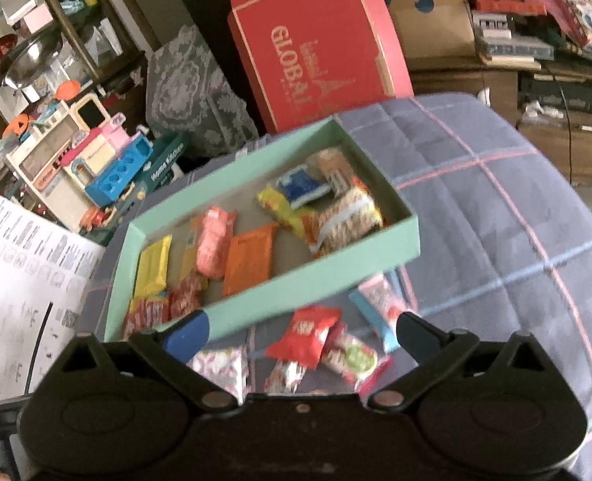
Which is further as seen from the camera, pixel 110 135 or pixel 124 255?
pixel 110 135

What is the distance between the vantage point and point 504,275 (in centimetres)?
22.2

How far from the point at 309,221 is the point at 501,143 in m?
0.305

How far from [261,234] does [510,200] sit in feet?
0.984

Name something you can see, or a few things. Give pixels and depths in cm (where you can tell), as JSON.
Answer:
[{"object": "checked cloth", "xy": [506, 220], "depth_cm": 25.5}, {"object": "red packet", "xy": [304, 333], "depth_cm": 24.8}, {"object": "pink-patterned packet", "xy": [222, 367], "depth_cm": 27.0}, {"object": "mint green box", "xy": [314, 286], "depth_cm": 27.2}, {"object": "red box", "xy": [318, 51], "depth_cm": 51.4}, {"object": "large white printed sheet", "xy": [20, 294]}]

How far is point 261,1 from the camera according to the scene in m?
0.467

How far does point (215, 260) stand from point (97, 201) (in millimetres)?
711

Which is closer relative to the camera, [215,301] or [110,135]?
[215,301]

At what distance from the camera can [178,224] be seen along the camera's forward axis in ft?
1.517

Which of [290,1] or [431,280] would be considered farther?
[290,1]

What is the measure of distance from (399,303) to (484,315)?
8.1 centimetres

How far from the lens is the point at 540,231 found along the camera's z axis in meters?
0.230

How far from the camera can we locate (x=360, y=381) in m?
0.214

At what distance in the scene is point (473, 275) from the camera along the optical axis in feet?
0.779

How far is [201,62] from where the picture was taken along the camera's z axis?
0.872 meters

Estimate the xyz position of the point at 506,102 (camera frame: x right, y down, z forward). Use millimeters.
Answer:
(519, -345, 522)

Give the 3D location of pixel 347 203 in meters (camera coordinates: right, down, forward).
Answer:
(0.049, -0.035, 0.275)

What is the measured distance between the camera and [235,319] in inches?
11.18
